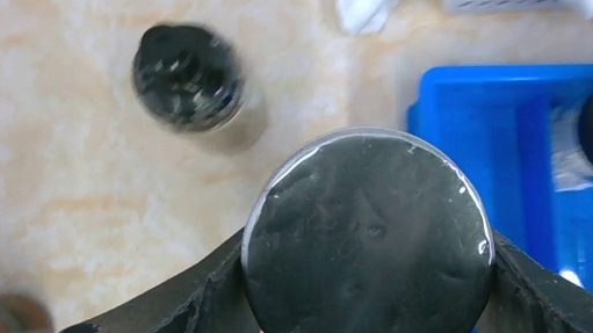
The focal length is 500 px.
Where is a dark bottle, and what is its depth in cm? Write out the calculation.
Position in the image: (195, 93)
Edge pixels: (179, 132), (223, 39)
Span in pixels = √((223 - 179)² + (132 - 39)²) = 103 px
Real span ≈ 5.7 cm
Distance from the camera = focal length · real span / span in pixels = 500 · 5.7 / 103 = 27.7 cm
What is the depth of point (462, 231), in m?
0.111
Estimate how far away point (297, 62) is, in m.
0.390
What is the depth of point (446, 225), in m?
0.111
